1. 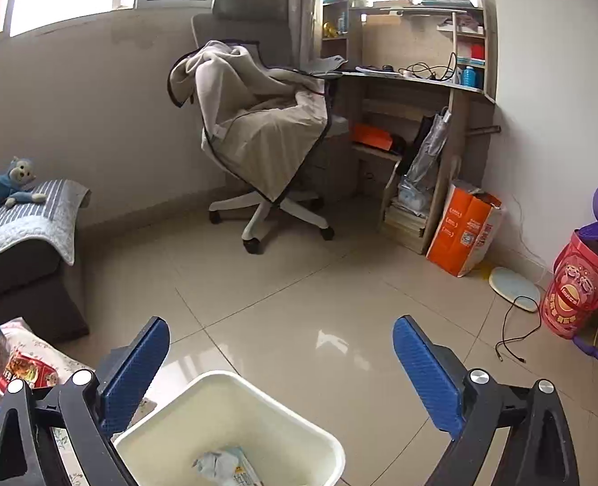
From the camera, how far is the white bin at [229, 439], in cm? 39.0 centimeters
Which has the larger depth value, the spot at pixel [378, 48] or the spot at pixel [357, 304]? the spot at pixel [378, 48]
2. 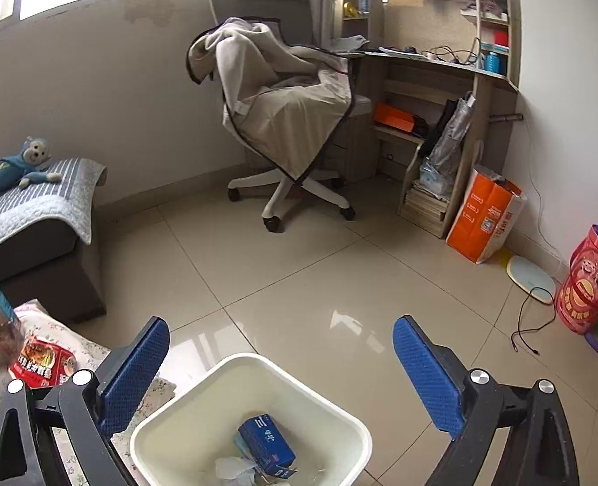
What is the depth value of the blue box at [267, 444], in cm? 36.6 centimeters
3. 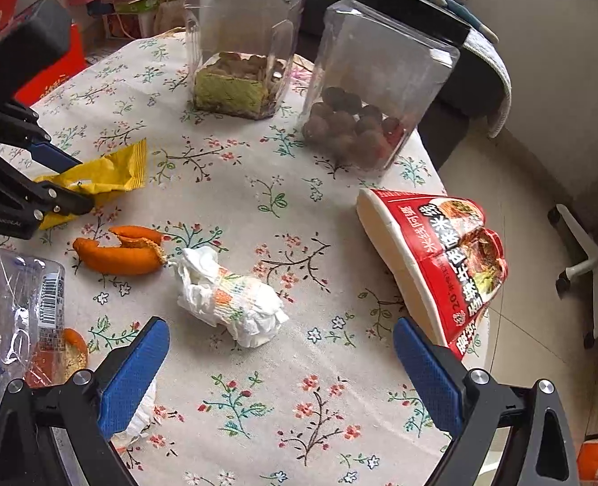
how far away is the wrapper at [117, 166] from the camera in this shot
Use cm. 16.5 centimeters
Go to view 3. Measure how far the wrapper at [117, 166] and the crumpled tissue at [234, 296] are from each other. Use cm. 13.4 centimeters
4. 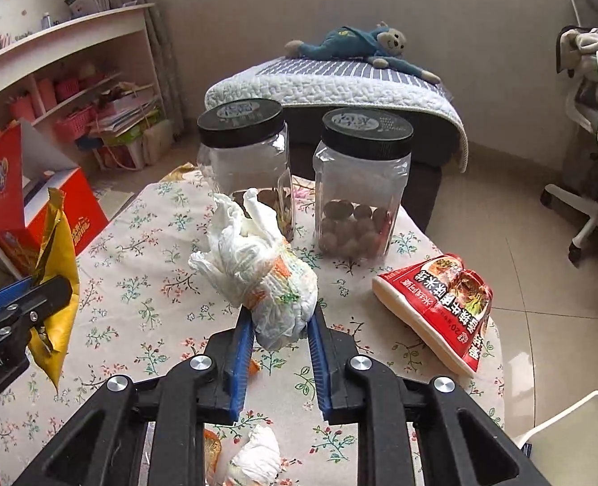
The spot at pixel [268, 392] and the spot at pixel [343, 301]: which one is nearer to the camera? the spot at pixel [268, 392]
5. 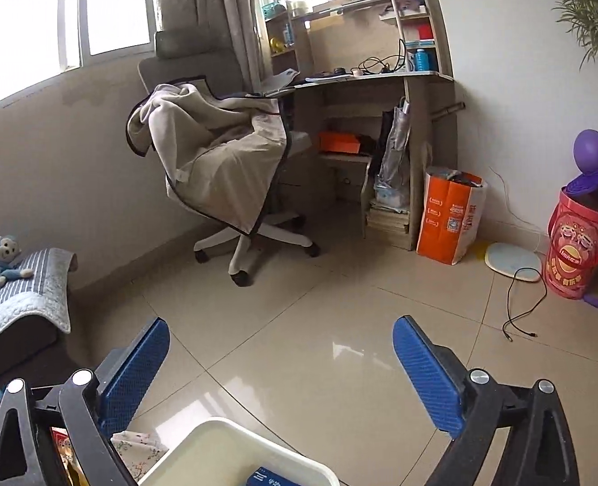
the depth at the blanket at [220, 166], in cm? 77.8 centimeters
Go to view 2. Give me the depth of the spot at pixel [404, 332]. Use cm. 10.1 centimeters
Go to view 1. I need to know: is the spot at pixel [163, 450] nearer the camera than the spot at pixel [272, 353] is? yes
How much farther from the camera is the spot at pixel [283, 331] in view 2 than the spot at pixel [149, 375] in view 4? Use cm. 45.9 centimeters
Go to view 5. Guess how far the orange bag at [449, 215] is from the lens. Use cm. 89.7 centimeters
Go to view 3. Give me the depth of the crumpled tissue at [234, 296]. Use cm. 13.2 centimeters
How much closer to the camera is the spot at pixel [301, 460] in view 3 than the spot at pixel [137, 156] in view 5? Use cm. 94.8 centimeters
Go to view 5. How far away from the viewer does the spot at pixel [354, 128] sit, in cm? 135.1 centimeters
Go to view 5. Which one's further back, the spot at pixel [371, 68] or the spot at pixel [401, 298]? the spot at pixel [371, 68]
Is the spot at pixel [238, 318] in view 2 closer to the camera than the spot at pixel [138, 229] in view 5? yes
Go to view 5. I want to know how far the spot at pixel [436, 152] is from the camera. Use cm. 109.3 centimeters
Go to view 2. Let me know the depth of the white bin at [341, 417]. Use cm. 27.2 centimeters
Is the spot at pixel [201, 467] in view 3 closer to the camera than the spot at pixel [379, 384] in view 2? yes
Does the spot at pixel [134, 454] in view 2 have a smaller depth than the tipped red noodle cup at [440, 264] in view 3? no
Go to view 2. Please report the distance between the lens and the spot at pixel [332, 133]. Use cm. 80.1 centimeters
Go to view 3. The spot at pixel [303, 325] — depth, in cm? 16.8 centimeters
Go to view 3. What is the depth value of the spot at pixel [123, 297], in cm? 15.1 centimeters
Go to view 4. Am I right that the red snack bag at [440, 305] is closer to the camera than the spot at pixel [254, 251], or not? no
